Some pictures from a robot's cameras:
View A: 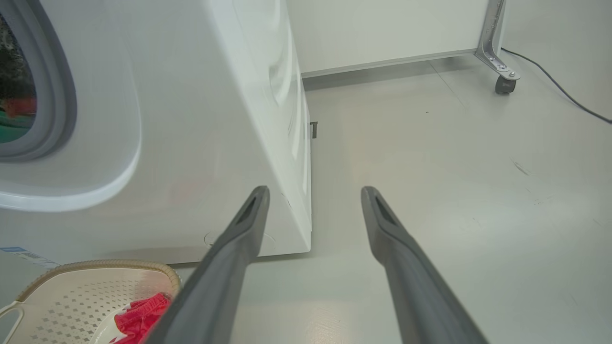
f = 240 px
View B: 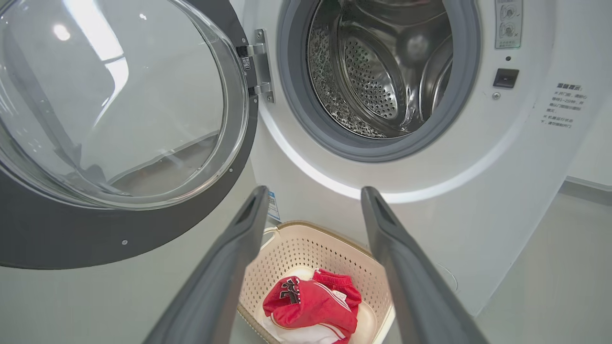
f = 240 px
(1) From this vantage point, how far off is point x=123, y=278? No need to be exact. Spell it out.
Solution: sixty-one centimetres
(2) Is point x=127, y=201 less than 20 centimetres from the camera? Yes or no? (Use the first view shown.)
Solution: no
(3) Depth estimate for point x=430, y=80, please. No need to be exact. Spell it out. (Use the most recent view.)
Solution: sixty-three centimetres
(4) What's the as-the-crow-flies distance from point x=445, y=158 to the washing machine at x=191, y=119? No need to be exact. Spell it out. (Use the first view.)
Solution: fifty-five centimetres
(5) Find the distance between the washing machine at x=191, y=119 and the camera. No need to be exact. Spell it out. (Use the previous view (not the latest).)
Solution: twenty-one centimetres
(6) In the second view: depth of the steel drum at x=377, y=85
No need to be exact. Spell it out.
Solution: seventy-four centimetres
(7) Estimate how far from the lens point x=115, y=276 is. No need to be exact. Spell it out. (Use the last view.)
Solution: sixty-two centimetres
